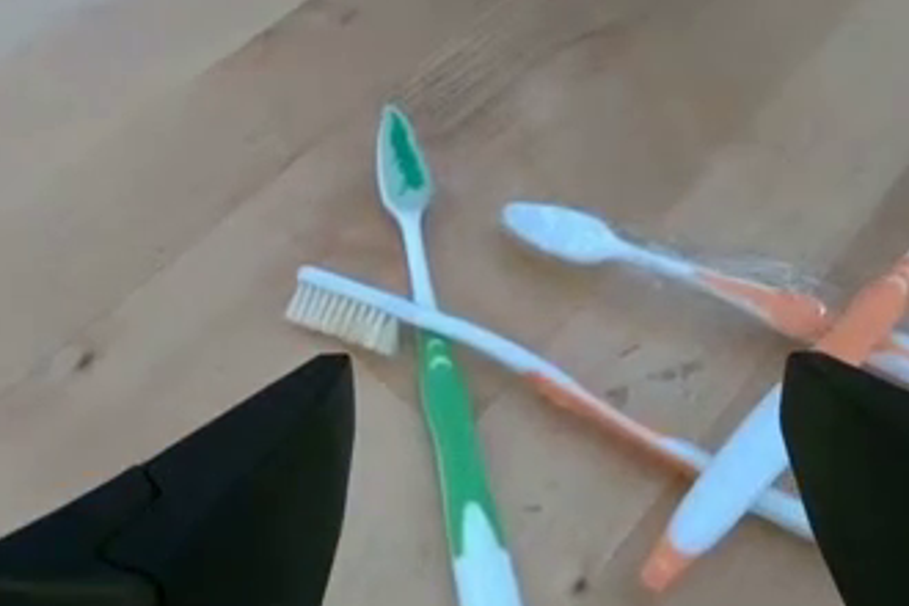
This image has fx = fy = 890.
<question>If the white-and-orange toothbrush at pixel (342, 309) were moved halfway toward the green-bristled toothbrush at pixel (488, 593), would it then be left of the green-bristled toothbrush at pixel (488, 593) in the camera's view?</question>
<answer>Yes</answer>
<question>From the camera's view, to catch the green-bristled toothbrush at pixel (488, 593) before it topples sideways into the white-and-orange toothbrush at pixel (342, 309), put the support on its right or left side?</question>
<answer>Left</answer>
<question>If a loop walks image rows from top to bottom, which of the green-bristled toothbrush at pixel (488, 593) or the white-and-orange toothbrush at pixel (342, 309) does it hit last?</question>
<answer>The green-bristled toothbrush</answer>
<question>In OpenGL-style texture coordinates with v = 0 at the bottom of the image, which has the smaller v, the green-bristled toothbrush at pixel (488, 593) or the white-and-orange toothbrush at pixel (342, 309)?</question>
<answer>The green-bristled toothbrush</answer>
